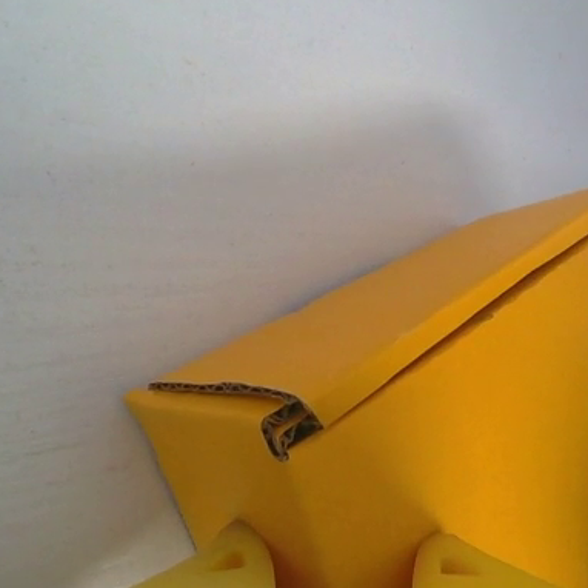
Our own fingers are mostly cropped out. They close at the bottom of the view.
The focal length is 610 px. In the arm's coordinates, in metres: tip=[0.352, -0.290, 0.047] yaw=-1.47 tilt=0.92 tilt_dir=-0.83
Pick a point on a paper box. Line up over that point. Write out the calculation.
Paper box: at (450, 396)
Where the gripper would land: (223, 536)
Gap right in the picture ~ 0.012 m
Gap up in the picture ~ 0.027 m
Picture right, in the arm's axes = (cos(yaw), sin(yaw)) = (cos(-1.47), sin(-1.47)) = (0.101, -0.995)
Picture up, in the arm's axes = (-sin(yaw), cos(yaw)) = (0.995, 0.101)
Move = gap right * picture right + gap up * picture up = 0.012 * (0.101, -0.995) + 0.027 * (0.995, 0.101) = (0.028, -0.009) m
Goal = tip + move = (0.352, -0.290) + (0.028, -0.009) = (0.380, -0.299) m
Length of the move = sqrt(0.028**2 + (-0.009)**2) = 0.029 m
Lined up before moving (within 0.02 m)? 0.029 >= 0.02, so no
